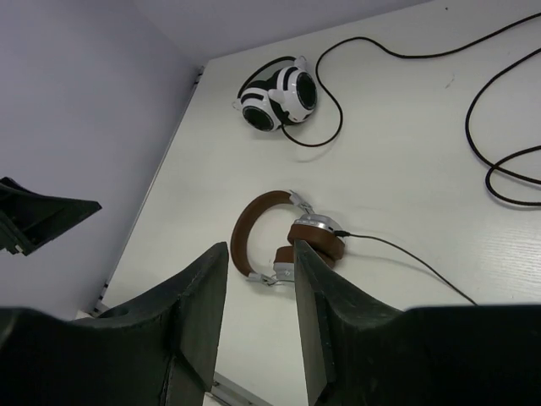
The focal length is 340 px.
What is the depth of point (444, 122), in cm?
47.4
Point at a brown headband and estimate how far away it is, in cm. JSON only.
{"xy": [275, 198], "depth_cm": 56.8}
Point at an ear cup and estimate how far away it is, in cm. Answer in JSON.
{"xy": [324, 241], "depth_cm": 43.5}
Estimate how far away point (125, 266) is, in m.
0.769
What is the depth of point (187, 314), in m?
0.077
